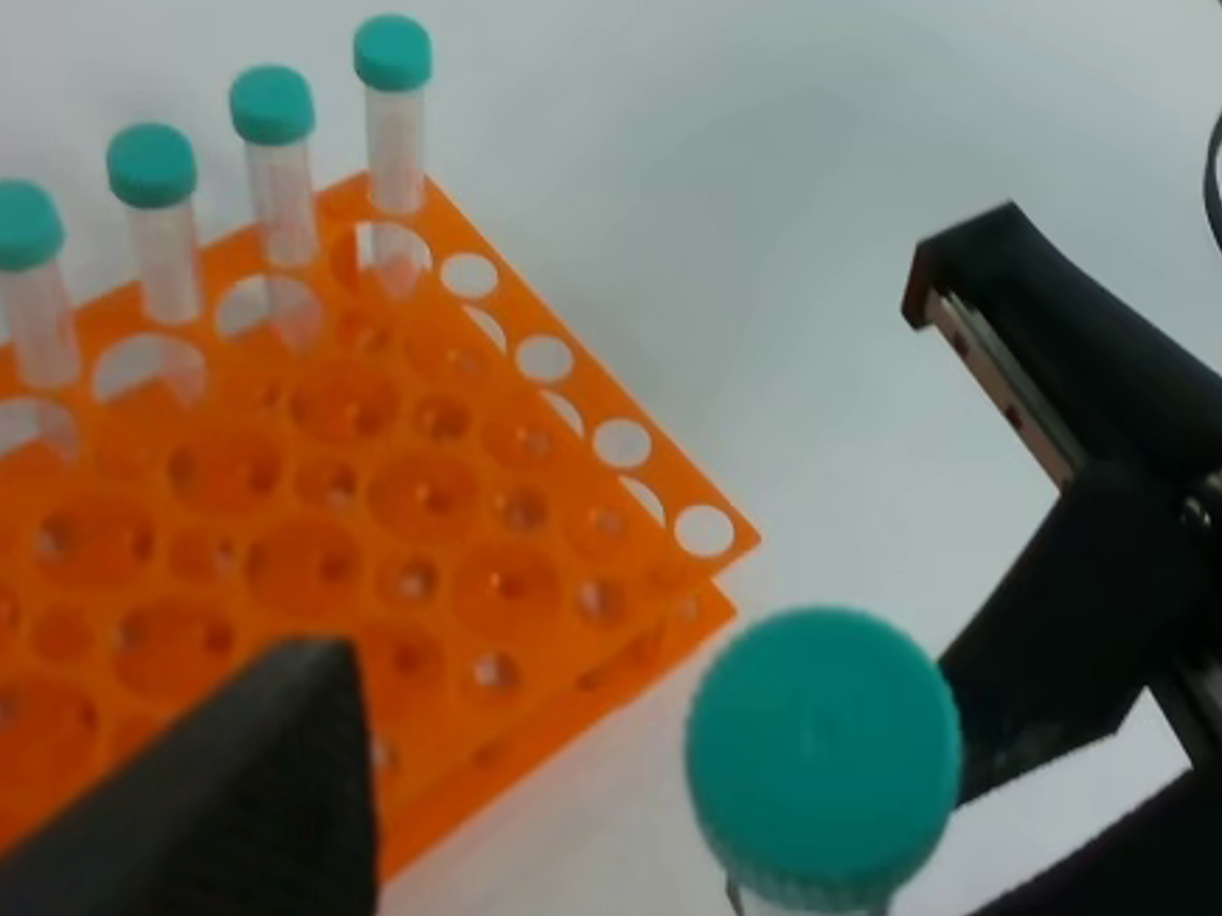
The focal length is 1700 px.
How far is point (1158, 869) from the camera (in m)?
0.20
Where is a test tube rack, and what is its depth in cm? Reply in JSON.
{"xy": [431, 481], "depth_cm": 48.9}
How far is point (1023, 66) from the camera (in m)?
0.69
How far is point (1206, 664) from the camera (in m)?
0.23
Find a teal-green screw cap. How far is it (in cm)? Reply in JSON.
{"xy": [824, 748], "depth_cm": 12.1}
